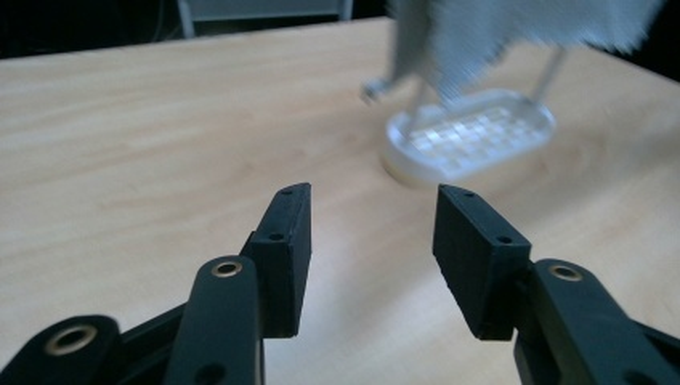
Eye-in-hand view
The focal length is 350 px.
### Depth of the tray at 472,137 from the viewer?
11.5 inches.

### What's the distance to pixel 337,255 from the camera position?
8.2 inches.

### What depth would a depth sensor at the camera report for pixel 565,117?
14.1 inches.

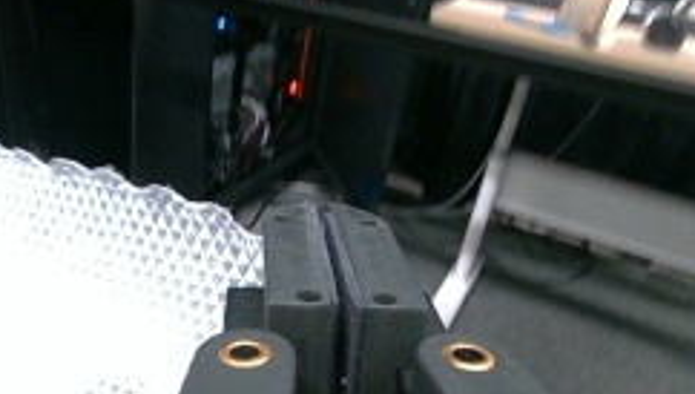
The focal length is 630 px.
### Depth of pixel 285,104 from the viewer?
78.0 inches.

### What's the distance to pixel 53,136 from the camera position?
57.0 inches.

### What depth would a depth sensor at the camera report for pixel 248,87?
72.7 inches.

